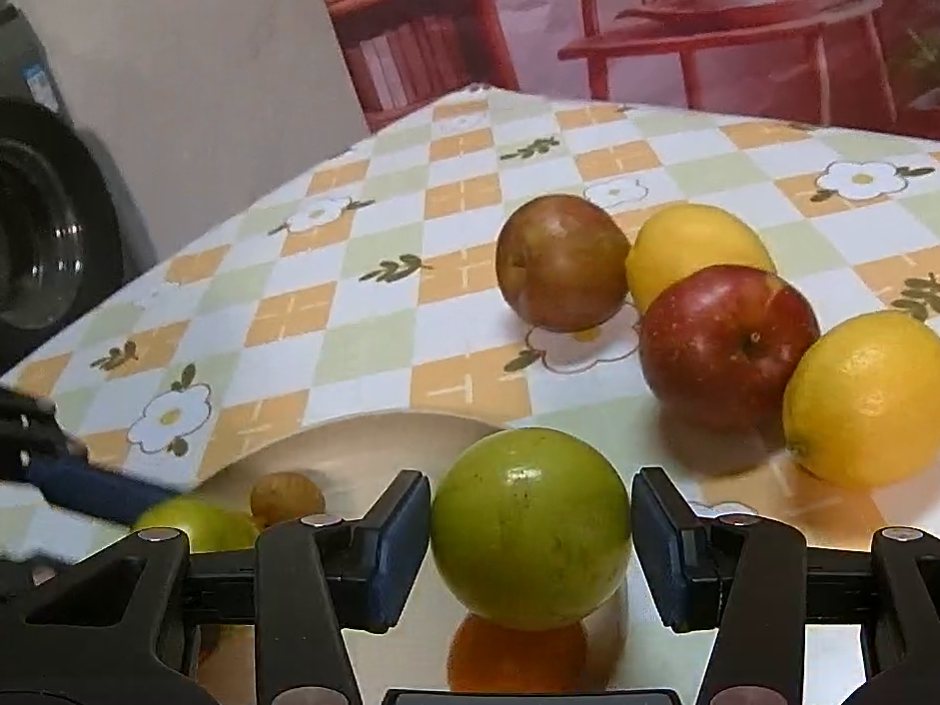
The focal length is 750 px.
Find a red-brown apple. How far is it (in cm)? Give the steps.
Pixel: (723, 342)
Endpoints: (683, 418), (760, 270)
Size in the image = sqrt((760 - 683)^2 + (418 - 270)^2) = 167 px
True size: about 5.9 cm
Distance = focal length * true size / size in the image = 750 * 5.9 / 167 = 26.5 cm
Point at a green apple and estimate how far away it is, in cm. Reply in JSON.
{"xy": [528, 509], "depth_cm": 13.4}
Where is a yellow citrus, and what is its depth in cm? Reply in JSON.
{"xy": [873, 396], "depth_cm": 20.8}
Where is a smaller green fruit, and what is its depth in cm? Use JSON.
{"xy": [213, 527], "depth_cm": 19.5}
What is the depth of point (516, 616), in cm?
13.7
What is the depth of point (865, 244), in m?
0.358
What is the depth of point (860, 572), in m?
0.086
